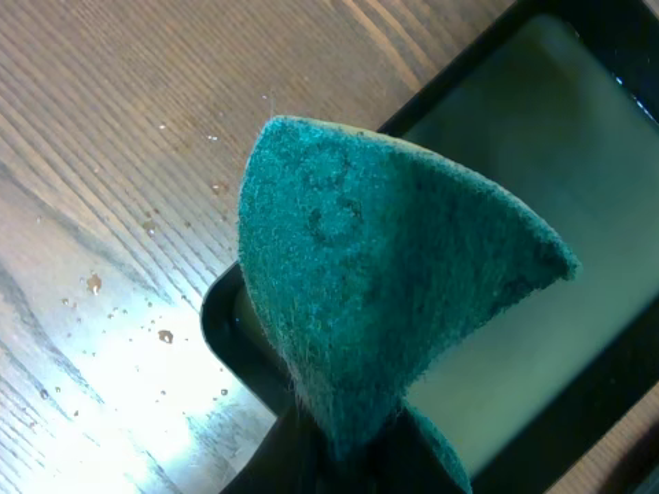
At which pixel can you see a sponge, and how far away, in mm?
(370, 276), 70 mm

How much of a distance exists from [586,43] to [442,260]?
25.1cm

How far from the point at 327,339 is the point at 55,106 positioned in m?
0.249

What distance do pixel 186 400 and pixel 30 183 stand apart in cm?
14.6

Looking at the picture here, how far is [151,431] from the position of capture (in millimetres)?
251

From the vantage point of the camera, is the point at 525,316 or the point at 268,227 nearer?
the point at 268,227

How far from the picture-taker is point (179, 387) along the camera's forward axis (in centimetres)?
25.1

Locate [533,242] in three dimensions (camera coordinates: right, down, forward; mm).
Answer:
(33, -1, 71)

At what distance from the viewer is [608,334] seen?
25.4cm

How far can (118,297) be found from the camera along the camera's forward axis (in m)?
0.249

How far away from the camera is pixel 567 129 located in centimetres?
25.1

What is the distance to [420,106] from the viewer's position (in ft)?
0.763

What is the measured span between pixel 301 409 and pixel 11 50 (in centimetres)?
27.4

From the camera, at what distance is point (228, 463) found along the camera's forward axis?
9.93 inches

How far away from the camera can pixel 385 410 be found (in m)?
0.073

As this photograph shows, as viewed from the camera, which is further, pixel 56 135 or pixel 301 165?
pixel 56 135

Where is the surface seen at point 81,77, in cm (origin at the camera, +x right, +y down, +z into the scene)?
(-13.5, -9.3, 24.7)

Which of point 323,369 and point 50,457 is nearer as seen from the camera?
point 323,369
